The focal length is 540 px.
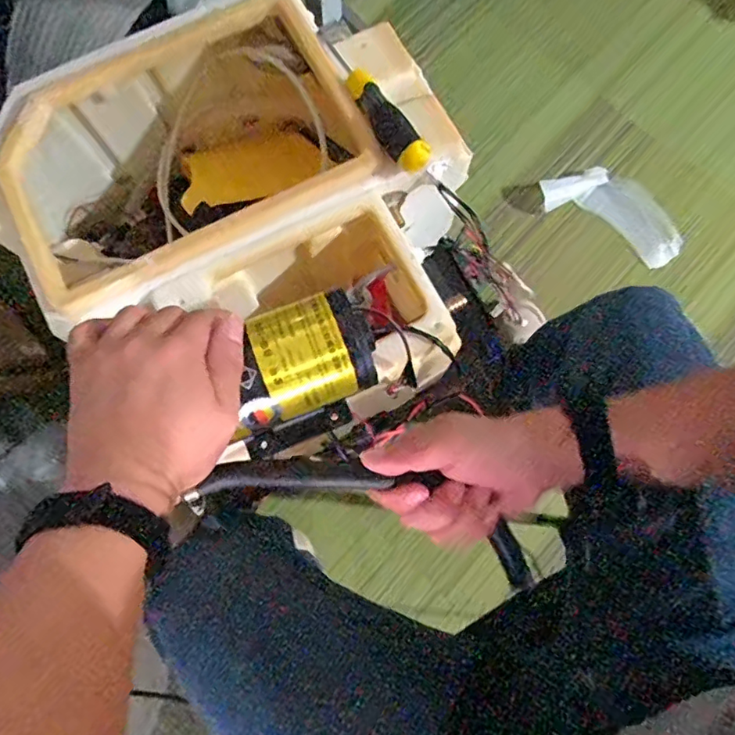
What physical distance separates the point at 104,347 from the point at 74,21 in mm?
922

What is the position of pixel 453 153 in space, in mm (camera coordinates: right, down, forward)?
(77, -190, 485)

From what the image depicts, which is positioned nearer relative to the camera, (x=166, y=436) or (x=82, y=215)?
(x=166, y=436)

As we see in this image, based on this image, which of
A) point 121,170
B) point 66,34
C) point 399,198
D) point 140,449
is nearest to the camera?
point 140,449

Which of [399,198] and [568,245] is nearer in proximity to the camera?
[399,198]

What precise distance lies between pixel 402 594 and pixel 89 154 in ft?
2.842

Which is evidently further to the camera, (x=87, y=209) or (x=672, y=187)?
(x=672, y=187)

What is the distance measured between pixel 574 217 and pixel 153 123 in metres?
0.922

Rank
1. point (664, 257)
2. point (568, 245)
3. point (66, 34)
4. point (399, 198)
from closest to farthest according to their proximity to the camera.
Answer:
point (399, 198) < point (66, 34) < point (664, 257) < point (568, 245)

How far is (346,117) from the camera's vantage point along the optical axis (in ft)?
1.526

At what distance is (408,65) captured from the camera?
0.494 m

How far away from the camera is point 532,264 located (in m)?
1.393

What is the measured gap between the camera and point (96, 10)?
93.4 cm

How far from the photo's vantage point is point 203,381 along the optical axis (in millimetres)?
313

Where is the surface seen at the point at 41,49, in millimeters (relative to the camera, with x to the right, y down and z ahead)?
(-577, -563, 965)

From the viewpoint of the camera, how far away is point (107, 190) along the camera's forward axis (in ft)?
2.125

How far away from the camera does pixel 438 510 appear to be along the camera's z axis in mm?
352

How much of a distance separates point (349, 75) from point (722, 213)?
4.407 feet

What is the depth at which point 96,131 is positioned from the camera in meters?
0.579

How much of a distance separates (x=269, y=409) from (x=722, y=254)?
1624 millimetres

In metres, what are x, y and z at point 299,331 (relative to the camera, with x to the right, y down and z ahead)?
(-0.044, -0.023, 0.347)

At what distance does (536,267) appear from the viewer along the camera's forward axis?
1.397 meters

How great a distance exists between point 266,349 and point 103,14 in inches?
36.61
